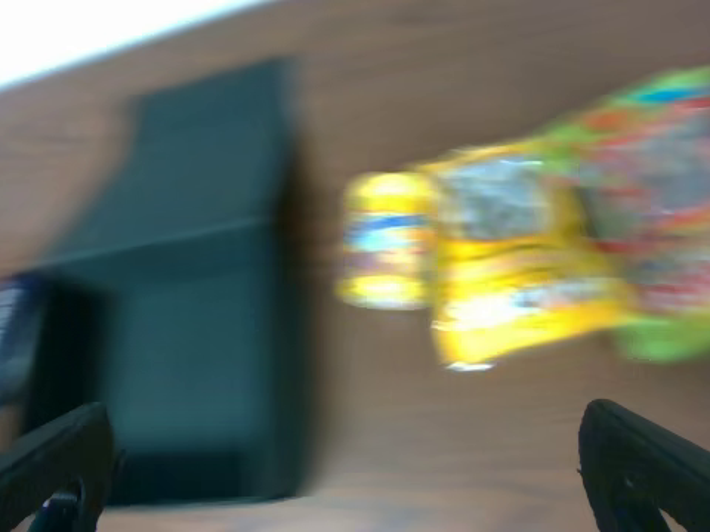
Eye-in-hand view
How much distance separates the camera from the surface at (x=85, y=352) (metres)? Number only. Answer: 0.401
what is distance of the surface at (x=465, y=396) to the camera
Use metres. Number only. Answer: 0.337
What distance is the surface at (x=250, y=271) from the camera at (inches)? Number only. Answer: 16.0
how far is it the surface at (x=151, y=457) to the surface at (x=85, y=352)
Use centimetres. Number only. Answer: 10.9
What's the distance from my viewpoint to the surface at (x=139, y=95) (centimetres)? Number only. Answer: 52.8
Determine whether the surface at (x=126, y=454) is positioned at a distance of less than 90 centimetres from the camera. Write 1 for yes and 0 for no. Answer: 1
